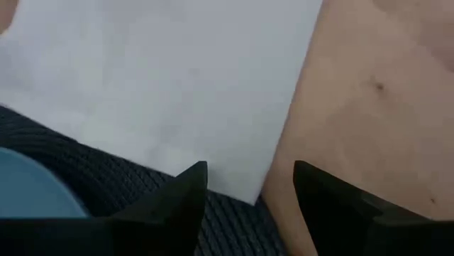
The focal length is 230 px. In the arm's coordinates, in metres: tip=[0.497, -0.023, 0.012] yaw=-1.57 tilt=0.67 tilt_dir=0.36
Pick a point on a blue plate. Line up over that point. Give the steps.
Blue plate: at (37, 196)
Spot straight below the gripper: (253, 170)
Gap right in the picture ≈ -0.125 m
Gap up in the picture ≈ -0.014 m
Picture right, in the arm's axes = (cos(yaw), sin(yaw)) = (cos(-1.57), sin(-1.57)) = (0.001, -1.000)
Picture up, in the arm's axes = (-sin(yaw), cos(yaw)) = (1.000, 0.001)
Move = gap right × picture right + gap up × picture up = -0.125 × (0.001, -1.000) + (-0.014) × (1.000, 0.001) = (-0.014, 0.125) m
New position = tip + move = (0.497, -0.023) + (-0.014, 0.125) = (0.483, 0.102) m
Length of the move = √((-0.014)² + 0.125²) = 0.126 m
Lined up before the move (within 0.02 m)? 0.126 ≥ 0.02, so no
